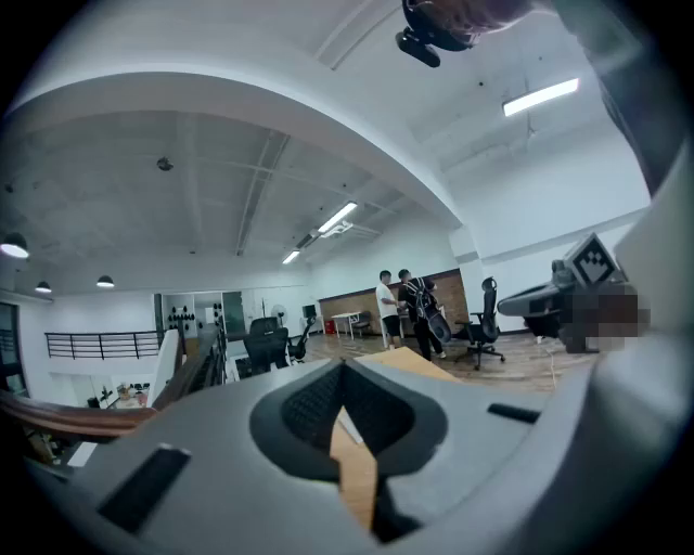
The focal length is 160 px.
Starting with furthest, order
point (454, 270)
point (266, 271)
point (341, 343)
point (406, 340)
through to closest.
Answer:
point (266, 271), point (341, 343), point (406, 340), point (454, 270)

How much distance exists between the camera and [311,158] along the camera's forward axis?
220.1cm

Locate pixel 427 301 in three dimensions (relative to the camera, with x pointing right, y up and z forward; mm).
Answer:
(1140, -349, 2133)

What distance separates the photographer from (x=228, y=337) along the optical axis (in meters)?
4.31

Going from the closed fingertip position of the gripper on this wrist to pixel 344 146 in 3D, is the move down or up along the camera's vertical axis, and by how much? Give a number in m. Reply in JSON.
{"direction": "up", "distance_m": 0.879}

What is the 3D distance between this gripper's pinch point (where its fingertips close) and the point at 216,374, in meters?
2.04

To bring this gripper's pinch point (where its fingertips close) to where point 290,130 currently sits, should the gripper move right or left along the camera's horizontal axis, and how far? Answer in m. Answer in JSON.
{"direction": "left", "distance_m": 0.313}

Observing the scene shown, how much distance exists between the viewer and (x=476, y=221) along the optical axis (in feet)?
8.33

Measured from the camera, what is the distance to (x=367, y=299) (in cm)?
478.7

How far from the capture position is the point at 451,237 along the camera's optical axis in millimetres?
2771

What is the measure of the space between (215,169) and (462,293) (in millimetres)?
4950

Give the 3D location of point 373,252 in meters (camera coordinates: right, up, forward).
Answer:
(0.761, 0.694, 4.465)

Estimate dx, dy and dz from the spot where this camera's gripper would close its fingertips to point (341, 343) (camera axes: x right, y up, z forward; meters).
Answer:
(-0.149, -1.784, 4.238)

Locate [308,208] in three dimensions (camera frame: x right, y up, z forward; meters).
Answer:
(-0.870, 1.586, 3.577)

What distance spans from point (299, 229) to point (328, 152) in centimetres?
264.4

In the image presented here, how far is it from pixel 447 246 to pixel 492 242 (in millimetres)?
904

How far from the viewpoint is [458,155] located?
227.1 cm

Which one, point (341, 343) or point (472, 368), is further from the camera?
point (341, 343)

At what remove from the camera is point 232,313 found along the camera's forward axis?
4956 millimetres

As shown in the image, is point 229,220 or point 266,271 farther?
point 266,271

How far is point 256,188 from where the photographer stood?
2.58 metres

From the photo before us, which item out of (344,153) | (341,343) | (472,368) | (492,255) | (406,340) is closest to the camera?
(344,153)

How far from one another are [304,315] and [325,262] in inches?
83.80

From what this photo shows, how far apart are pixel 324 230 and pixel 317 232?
19.3cm

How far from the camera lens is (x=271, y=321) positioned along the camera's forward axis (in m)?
1.64

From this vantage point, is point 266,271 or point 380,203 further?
point 266,271

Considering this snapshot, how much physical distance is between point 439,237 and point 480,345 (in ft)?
7.37
